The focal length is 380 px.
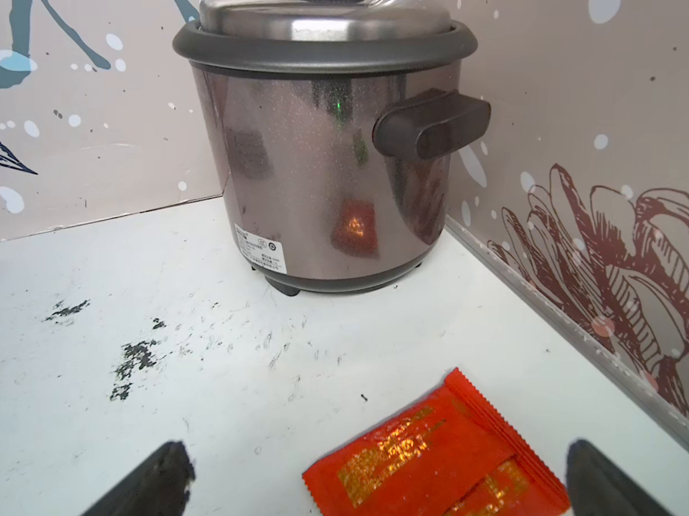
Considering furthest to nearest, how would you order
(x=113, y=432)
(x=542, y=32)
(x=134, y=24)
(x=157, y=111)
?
(x=157, y=111), (x=134, y=24), (x=542, y=32), (x=113, y=432)

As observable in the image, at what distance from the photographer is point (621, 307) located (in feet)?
0.934

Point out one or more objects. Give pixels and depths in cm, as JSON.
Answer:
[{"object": "orange packet", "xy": [435, 485], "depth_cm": 18.7}]

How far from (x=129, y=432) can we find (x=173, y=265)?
15.9 cm

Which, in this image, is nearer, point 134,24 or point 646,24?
point 646,24

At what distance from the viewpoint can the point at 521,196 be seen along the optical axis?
1.162 feet

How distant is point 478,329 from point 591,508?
204 millimetres

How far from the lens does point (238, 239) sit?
30.2 cm

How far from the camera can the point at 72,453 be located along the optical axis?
23.2cm

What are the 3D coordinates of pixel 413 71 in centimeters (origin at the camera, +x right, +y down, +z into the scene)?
(4.0, -9.9, 21.1)

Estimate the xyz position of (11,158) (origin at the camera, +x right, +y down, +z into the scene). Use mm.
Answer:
(-344, -97, 425)

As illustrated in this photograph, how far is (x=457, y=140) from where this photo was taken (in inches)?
8.80

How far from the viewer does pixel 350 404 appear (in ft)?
0.795

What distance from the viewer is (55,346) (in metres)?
0.298

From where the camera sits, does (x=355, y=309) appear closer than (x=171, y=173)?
Yes

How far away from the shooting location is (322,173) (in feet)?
0.766

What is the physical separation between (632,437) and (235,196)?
0.283 m

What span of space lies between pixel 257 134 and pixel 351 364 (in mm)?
152
